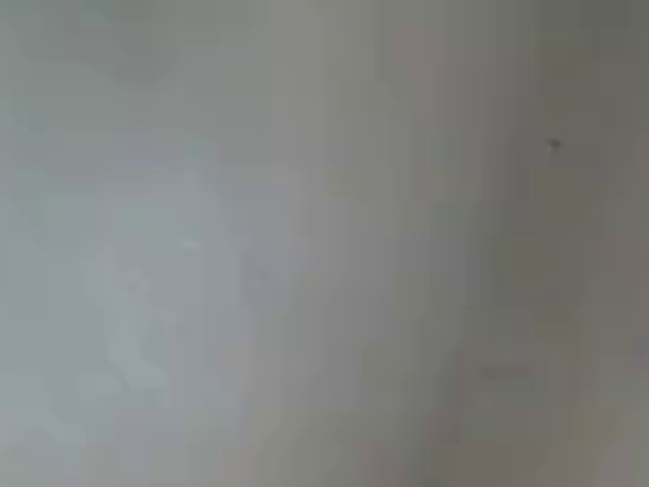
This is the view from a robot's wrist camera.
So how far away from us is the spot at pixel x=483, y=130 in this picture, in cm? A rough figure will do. Its depth is about 39 cm.
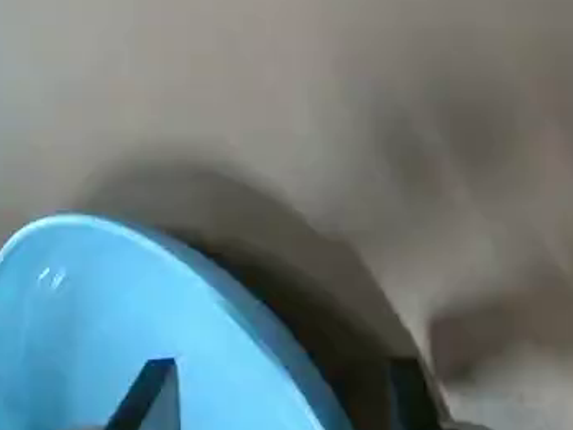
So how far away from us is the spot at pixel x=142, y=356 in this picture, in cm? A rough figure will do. Its depth is about 23 cm.
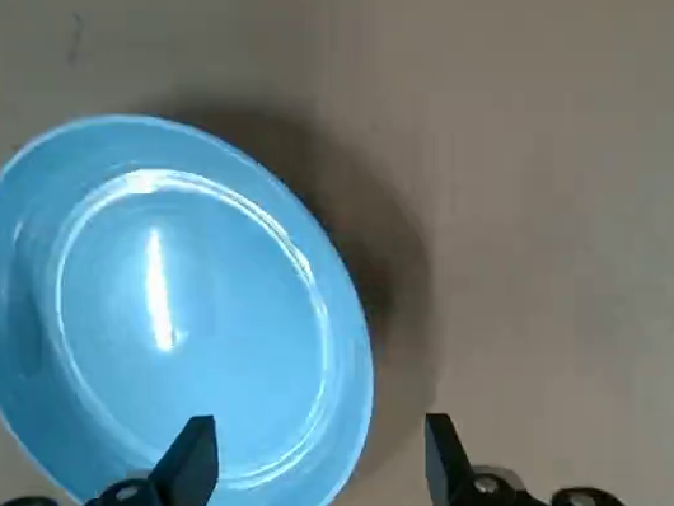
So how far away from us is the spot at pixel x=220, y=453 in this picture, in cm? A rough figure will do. Its depth is about 24 cm.
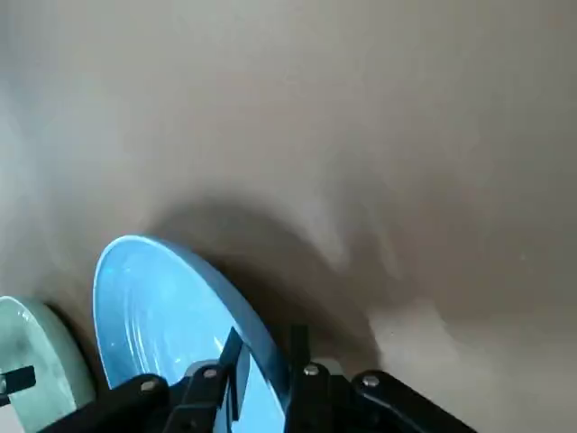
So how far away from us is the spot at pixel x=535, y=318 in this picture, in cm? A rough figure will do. Its depth is about 11 cm.
